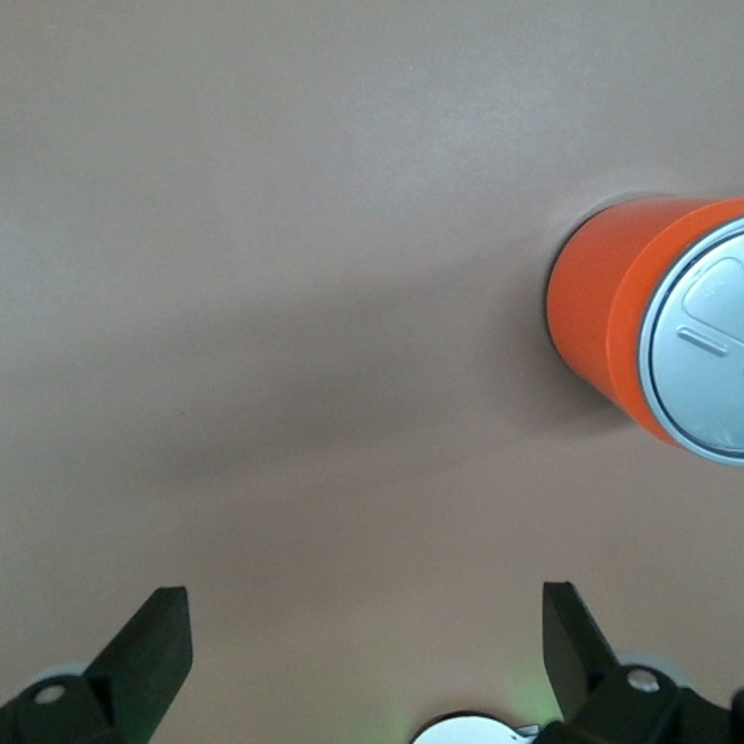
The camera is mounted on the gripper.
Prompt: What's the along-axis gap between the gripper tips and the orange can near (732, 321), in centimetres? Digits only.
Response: 21.5

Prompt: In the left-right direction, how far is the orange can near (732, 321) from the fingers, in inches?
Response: 8.5 to the right

